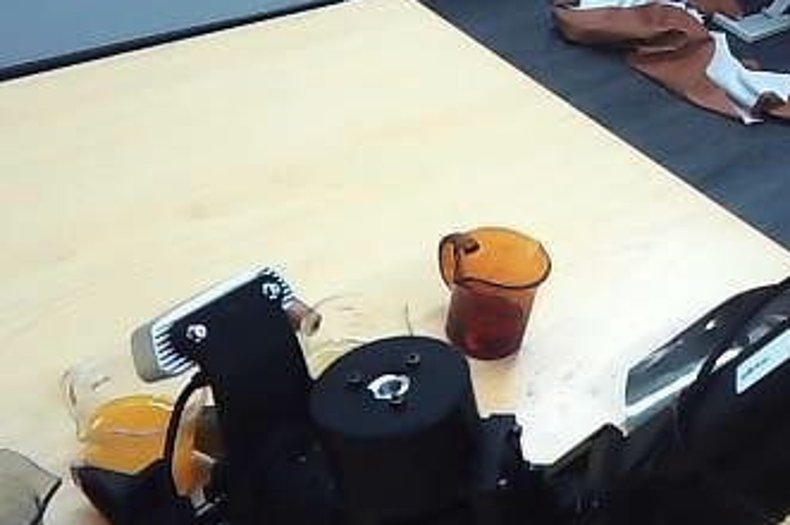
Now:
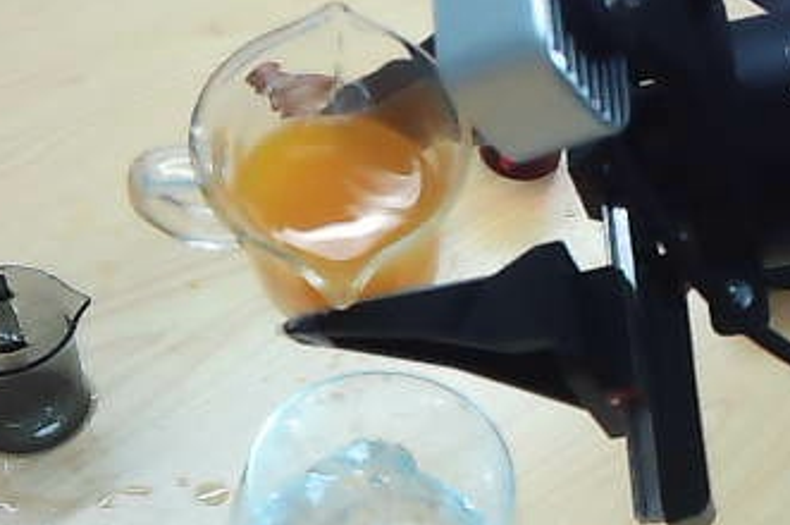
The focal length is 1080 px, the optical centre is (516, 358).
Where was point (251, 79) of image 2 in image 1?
moved
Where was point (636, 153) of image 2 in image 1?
moved
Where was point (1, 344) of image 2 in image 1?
out of view
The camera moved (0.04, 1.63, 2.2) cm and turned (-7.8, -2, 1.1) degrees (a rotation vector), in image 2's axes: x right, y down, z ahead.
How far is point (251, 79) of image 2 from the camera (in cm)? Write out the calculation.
In image 1: it moved, so can't triangulate
Estimated depth ~ 24.2 cm
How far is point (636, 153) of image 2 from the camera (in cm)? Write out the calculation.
In image 1: it moved, so can't triangulate
Estimated depth ~ 21.8 cm
